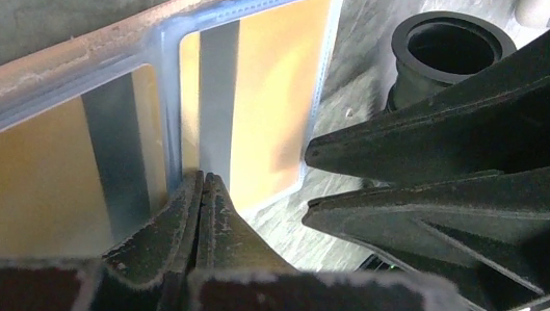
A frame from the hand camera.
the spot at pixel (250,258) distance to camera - 0.08 m
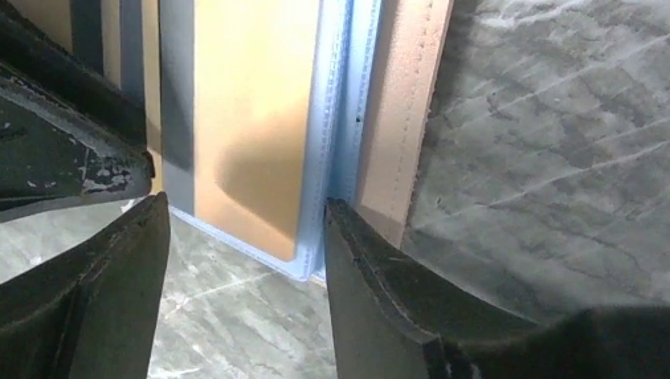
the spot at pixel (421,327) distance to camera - 0.07 m
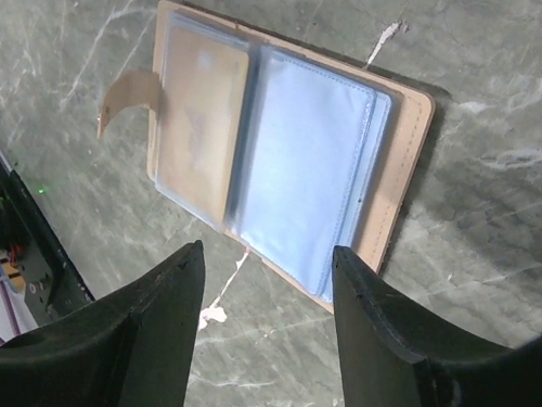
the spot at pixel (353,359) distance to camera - 0.10 m
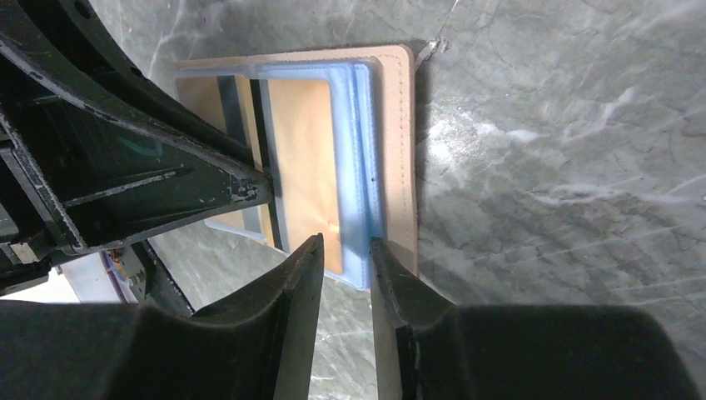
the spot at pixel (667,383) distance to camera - 0.03 m
